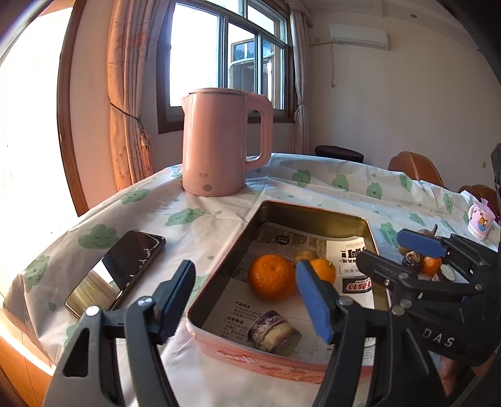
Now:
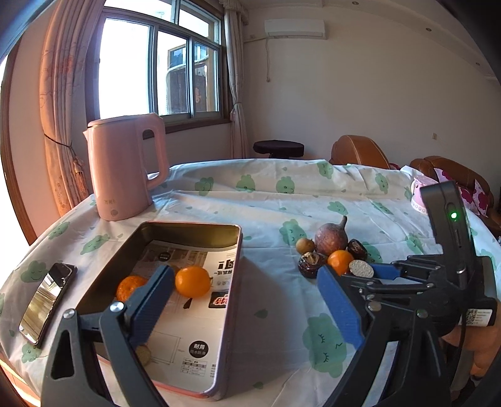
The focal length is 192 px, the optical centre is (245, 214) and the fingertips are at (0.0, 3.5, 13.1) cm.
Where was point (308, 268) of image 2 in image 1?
[413, 265]
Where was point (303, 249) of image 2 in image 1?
[405, 248]
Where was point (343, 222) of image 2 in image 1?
[433, 230]
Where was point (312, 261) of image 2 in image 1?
[416, 258]
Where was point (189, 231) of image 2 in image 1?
[310, 217]
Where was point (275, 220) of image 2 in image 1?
[375, 221]
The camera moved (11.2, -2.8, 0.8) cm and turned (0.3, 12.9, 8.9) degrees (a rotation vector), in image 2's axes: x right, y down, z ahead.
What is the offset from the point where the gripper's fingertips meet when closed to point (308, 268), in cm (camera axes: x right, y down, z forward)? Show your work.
In image 1: (413, 265)
Lens distortion: too large to triangulate
Estimated depth ~ 21.2 cm
Right of the camera ~ 7.5 cm
Down from the camera ~ 6.4 cm
Offset = (right, down, depth) - fingertips = (7.5, 6.4, 21.2) - (0.0, 3.5, 13.1) = (7.5, 2.9, 8.1) cm
Is that point where the fingertips would close? no
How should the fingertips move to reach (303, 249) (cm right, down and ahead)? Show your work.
In image 1: (405, 248)
Lens distortion: too large to triangulate
Estimated depth ~ 24.6 cm
Right of the camera ~ 7.9 cm
Down from the camera ~ 4.7 cm
Offset = (right, down, depth) - fingertips = (7.9, 4.7, 24.6) - (0.0, 3.5, 13.1) = (7.9, 1.2, 11.5) cm
Is that point where the fingertips would close? no
